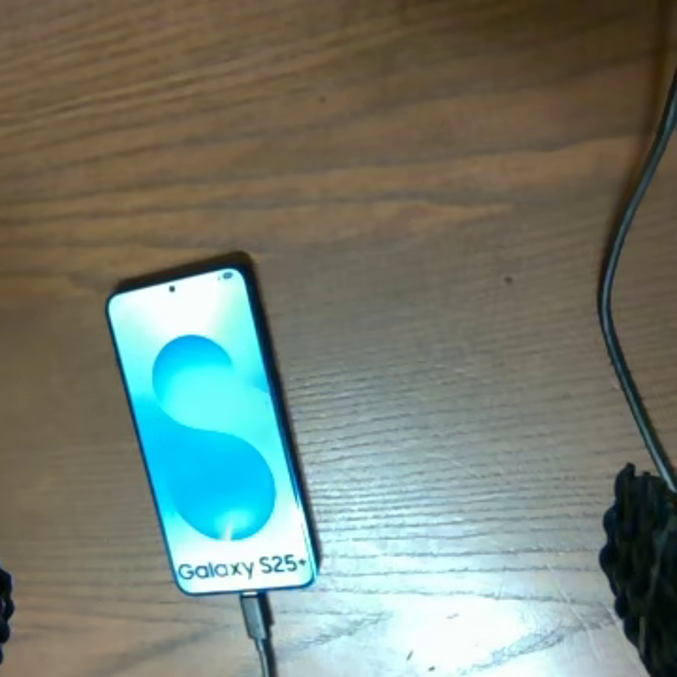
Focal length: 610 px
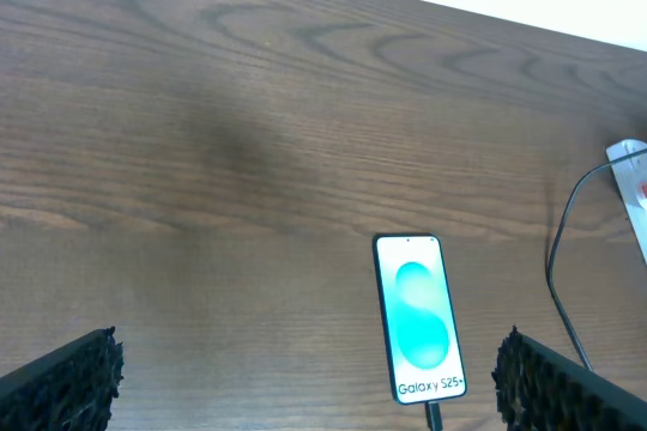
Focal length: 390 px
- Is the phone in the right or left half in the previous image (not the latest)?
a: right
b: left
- b: left
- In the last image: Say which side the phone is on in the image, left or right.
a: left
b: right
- b: right
